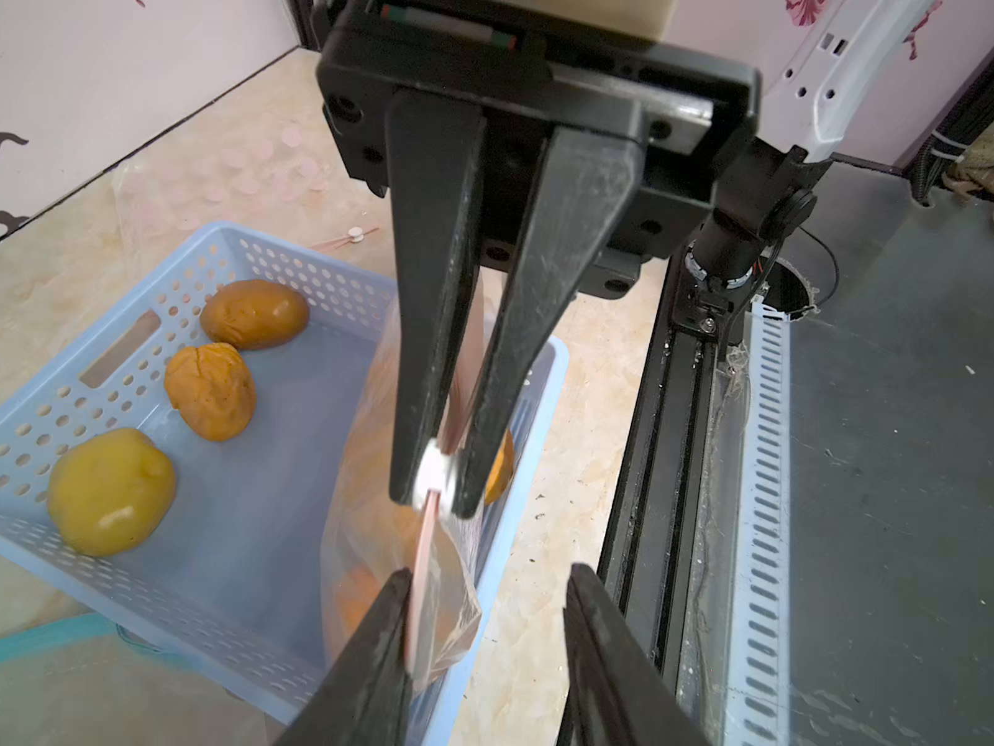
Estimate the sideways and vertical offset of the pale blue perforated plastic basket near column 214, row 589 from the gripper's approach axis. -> left: 0.189 metres / down: 0.177 metres
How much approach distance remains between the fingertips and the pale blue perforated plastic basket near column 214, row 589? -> about 0.128 metres
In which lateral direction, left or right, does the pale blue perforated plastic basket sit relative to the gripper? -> left
